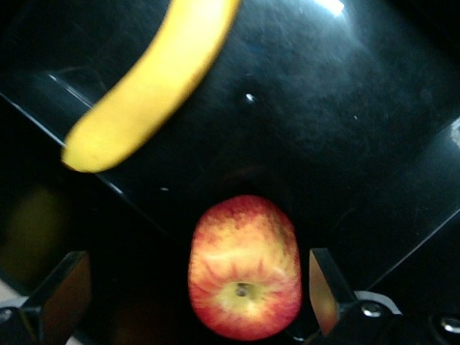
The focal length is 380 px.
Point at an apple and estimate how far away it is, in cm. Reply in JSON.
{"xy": [244, 279], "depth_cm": 19.7}
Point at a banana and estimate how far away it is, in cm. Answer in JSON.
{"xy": [171, 44], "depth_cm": 19.8}
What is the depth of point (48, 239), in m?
0.198
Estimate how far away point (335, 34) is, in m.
0.227
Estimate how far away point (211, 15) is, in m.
0.194
